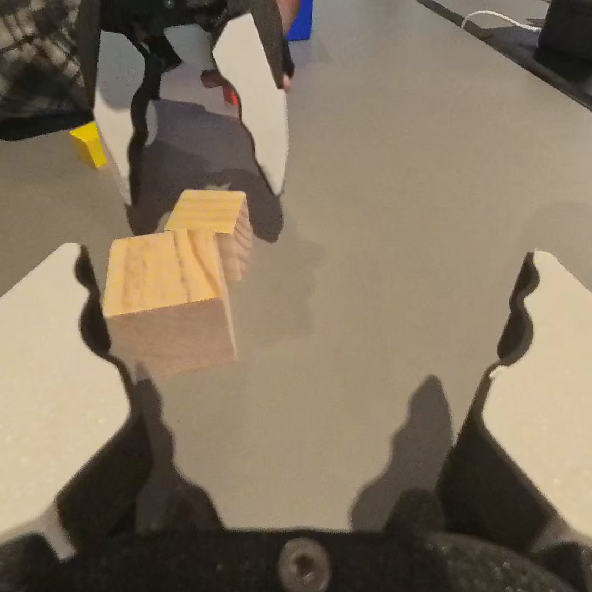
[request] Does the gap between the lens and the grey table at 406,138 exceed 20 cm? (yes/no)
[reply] Yes.
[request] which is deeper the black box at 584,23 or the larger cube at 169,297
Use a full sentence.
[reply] Between the black box at 584,23 and the larger cube at 169,297, the one lying at greater depth is the black box.
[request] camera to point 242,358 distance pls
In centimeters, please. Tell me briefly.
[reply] The distance between the lens and point 242,358 is 23.0 cm.
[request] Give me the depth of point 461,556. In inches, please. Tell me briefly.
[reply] The camera is separated from point 461,556 by 2.1 in.
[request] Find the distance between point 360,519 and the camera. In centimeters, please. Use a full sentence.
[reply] From where the picture was taken, point 360,519 is about 17.8 cm away.
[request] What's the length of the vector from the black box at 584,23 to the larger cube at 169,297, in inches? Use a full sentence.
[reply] distance from the black box at 584,23 to the larger cube at 169,297 is roughly 21.4 in
